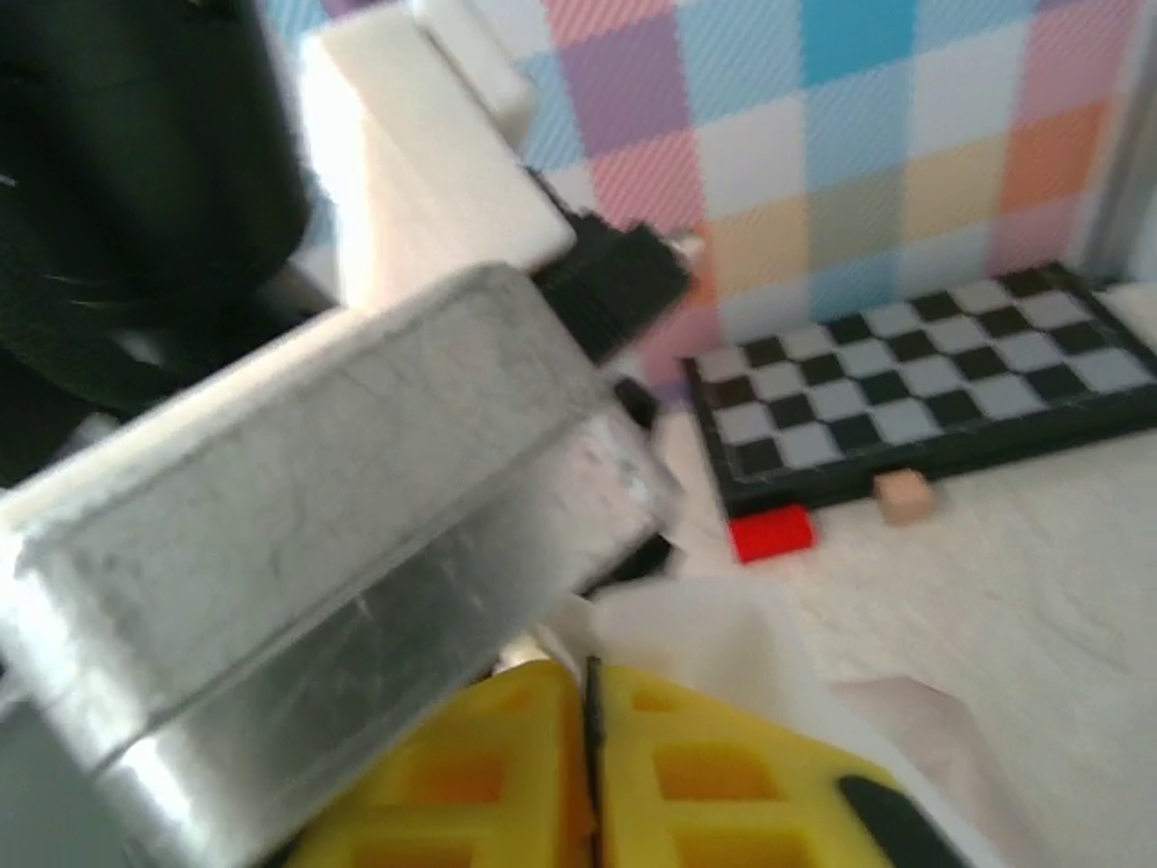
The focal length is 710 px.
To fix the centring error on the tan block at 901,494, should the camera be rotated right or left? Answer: right
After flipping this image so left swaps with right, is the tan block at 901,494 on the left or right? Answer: left
